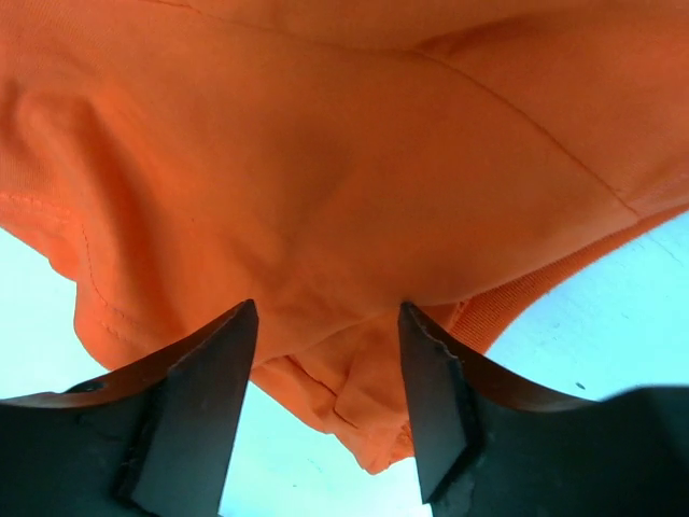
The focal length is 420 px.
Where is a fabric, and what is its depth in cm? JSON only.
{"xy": [331, 162], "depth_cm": 12.5}
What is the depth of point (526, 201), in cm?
11.3
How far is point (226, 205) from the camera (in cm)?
14.6
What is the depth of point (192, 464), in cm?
8.7
